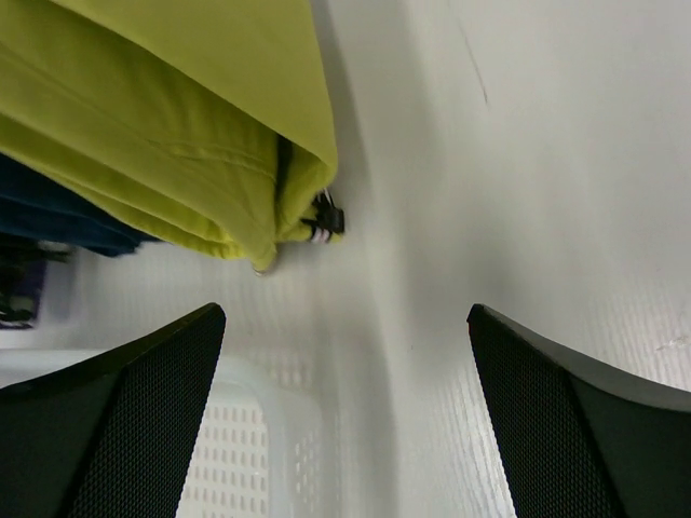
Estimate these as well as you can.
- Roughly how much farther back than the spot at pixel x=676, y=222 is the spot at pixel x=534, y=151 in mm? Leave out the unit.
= 40
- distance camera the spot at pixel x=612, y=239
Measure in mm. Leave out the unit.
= 245
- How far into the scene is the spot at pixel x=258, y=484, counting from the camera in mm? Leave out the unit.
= 321
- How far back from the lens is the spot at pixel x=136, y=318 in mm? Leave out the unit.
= 412
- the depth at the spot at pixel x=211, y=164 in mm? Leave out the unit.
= 166
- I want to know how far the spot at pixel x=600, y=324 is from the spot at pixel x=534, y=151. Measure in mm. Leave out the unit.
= 115
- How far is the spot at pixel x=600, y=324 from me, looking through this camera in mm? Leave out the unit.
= 241
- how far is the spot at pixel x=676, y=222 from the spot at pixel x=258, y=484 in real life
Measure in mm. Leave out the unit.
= 329
